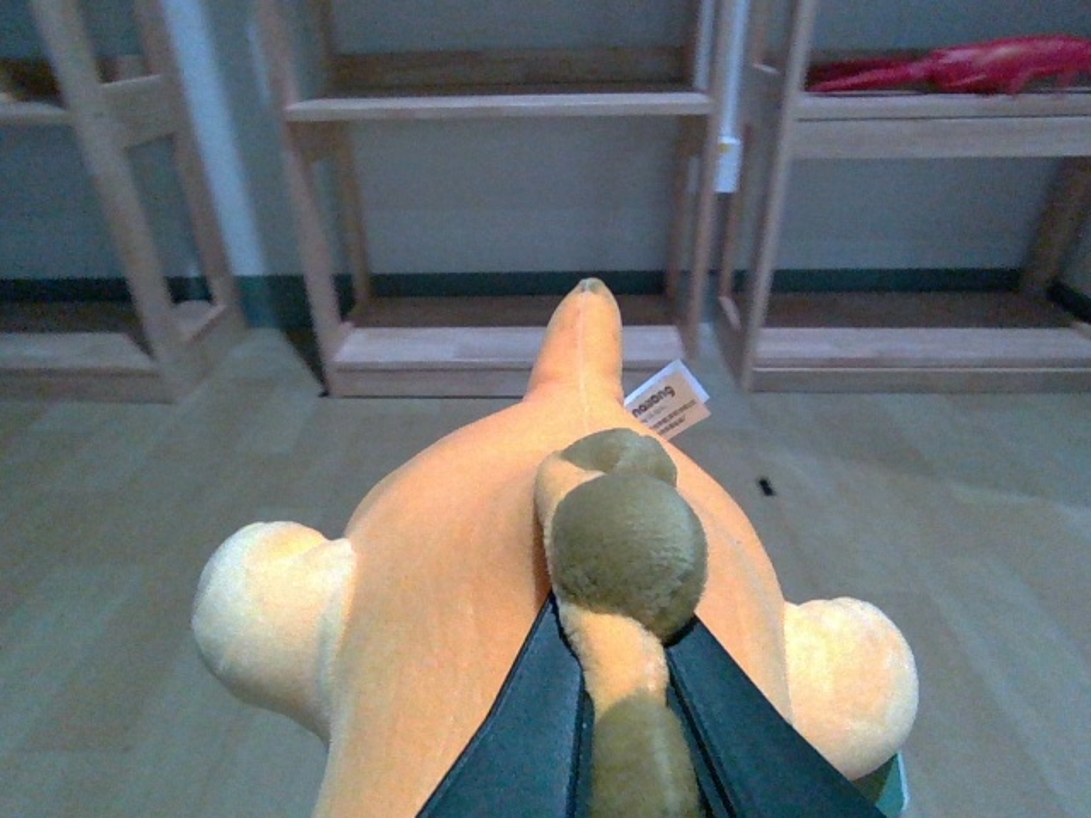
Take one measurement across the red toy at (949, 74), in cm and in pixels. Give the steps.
Actual span ≈ 6.3 cm
Edge pixels: (948, 48), (951, 91)
Span in the image = √((951 − 948)² + (91 − 48)²) = 43 px
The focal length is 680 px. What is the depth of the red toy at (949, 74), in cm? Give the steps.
Depth = focal length × actual span / span in the image = 680 × 6.3 / 43 = 99.6 cm
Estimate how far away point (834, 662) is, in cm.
15.8
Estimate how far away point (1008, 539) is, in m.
0.884
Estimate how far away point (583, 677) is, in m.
0.072
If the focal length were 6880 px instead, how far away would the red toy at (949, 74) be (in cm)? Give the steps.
Depth = focal length × actual span / span in the image = 6880 × 6.3 / 43 = 1008.0 cm
